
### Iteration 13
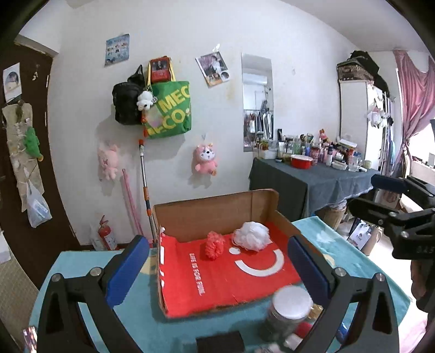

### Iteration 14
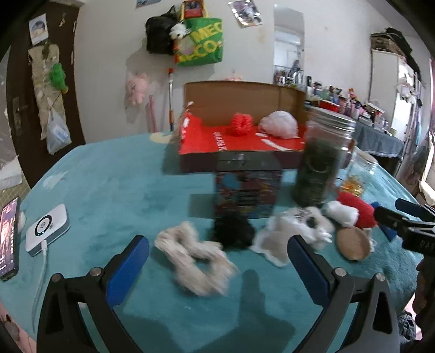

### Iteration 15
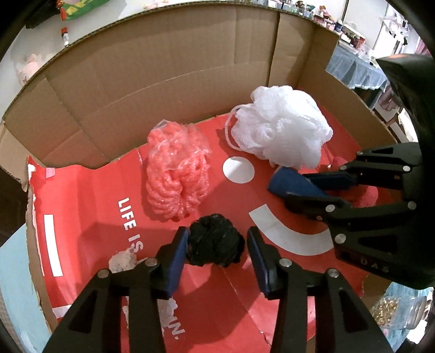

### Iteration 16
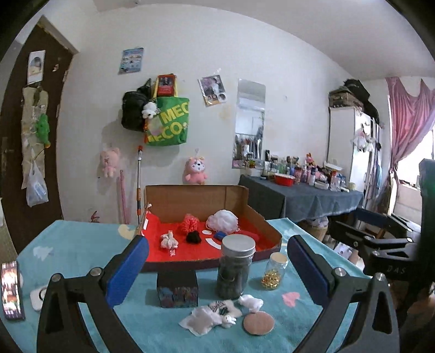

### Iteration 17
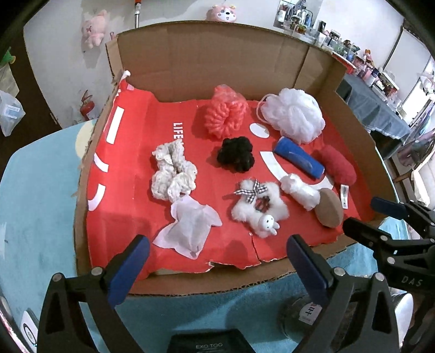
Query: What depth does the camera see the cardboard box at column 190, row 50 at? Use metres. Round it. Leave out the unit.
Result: 0.18
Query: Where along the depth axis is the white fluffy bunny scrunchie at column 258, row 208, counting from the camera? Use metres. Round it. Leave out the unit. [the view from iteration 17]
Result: 0.16
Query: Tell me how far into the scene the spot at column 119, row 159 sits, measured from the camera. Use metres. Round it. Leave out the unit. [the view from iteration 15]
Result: 0.17
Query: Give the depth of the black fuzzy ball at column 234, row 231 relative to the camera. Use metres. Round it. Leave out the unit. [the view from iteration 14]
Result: 0.14
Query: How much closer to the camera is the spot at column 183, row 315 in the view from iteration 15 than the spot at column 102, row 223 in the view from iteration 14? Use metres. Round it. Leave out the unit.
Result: 0.07
